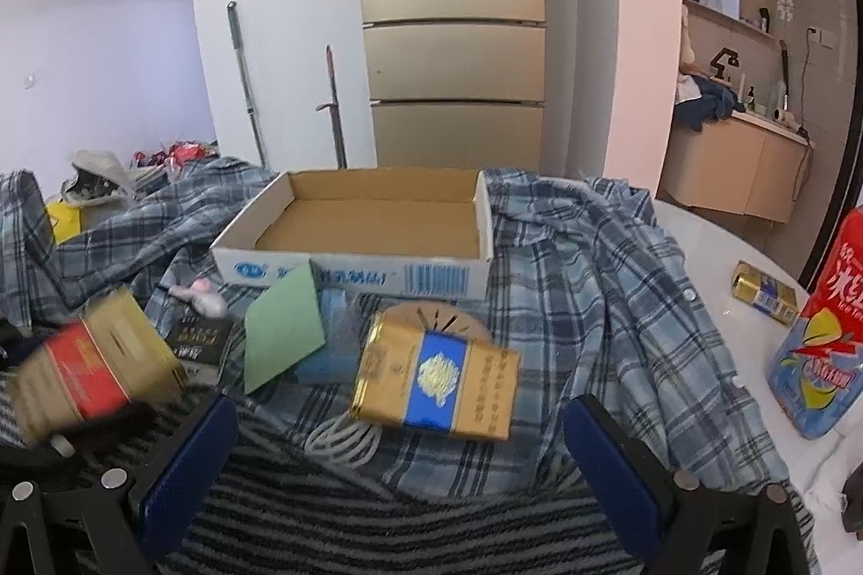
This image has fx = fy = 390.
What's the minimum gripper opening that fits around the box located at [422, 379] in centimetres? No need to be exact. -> 5
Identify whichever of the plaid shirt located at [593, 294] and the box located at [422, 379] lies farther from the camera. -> plaid shirt
